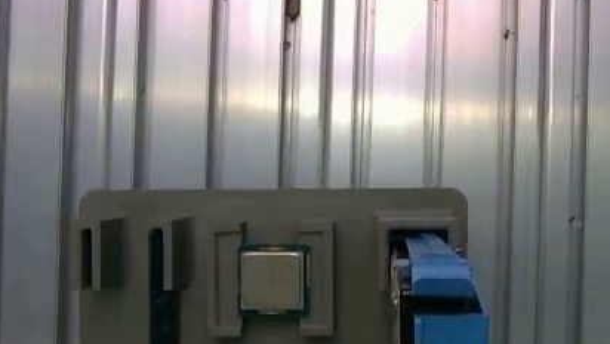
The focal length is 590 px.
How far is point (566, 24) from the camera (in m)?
0.324
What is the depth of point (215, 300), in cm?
30.3
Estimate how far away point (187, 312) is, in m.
0.311
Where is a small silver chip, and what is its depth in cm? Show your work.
Location: (270, 272)
Edges: (240, 280), (305, 280)
Apparent size = 305 - 240 = 65 px
Real size ≈ 3.3 cm
Distance = focal length * real size / apparent size = 590 * 3.3 / 65 = 30.0 cm
